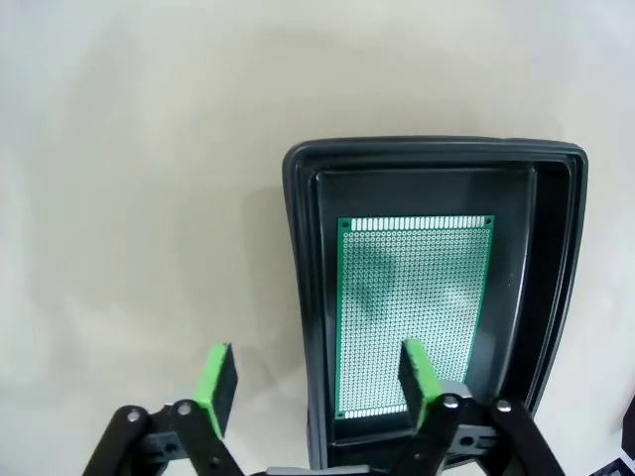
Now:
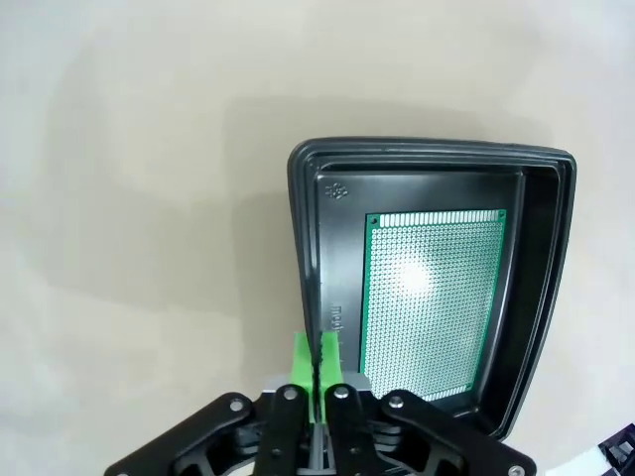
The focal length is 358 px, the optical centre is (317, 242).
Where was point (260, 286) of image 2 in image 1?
[43, 311]
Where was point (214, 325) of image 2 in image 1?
[24, 339]
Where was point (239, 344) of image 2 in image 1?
[43, 358]
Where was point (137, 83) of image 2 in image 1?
out of view
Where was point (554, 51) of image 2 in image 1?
[335, 48]
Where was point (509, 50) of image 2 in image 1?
[255, 61]
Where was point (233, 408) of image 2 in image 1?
on the gripper
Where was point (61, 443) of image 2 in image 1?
out of view
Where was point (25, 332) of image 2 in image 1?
out of view
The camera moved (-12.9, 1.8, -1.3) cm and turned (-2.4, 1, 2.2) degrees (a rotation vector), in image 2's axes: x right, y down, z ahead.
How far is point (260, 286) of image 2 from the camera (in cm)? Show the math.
Match in image 1: (43, 311)
Lens distortion: too large to triangulate
Depth by eye: about 17.0 cm
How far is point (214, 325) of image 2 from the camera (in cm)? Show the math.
Match in image 1: (24, 339)
Lens distortion: too large to triangulate
Depth by eye: about 17.4 cm
